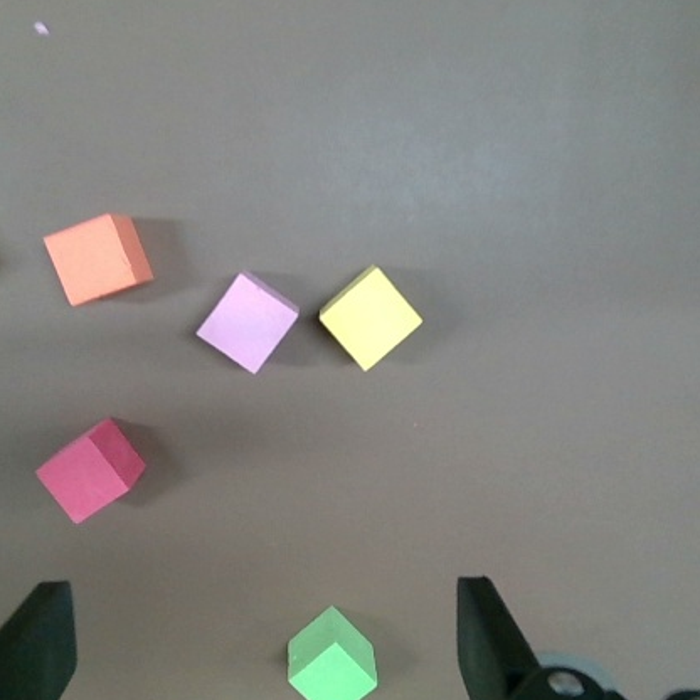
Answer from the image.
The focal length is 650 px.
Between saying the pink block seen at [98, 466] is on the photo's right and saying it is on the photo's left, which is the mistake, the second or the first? the first
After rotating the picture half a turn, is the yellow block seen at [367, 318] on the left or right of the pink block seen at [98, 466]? left
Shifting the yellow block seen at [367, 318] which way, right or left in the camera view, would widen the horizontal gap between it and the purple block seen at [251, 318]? right
